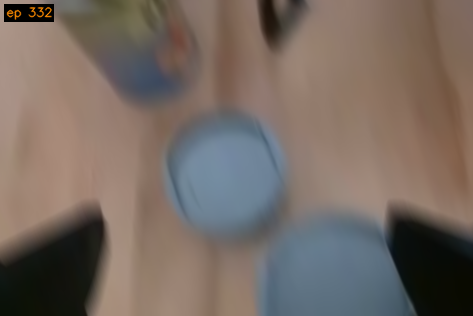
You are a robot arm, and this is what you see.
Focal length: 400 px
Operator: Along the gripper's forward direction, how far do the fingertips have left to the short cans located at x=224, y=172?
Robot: Estimated 10.0 centimeters.
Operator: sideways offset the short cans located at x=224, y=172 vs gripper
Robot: Close to 0.5 centimeters to the left.
